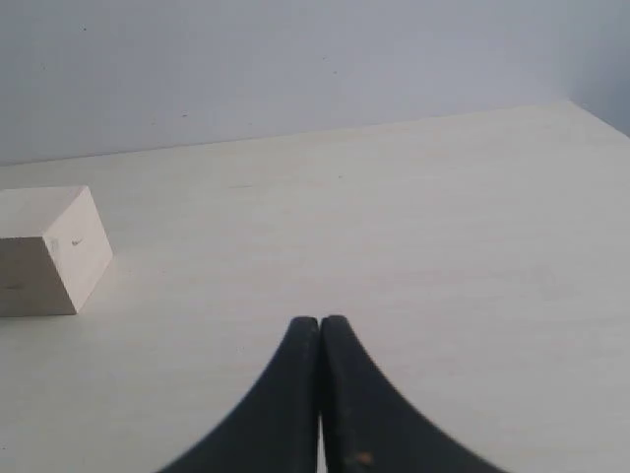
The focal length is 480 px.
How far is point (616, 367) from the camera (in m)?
0.326
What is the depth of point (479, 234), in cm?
46.2
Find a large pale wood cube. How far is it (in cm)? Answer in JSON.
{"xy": [55, 250], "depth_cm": 38.8}
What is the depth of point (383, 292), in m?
0.406
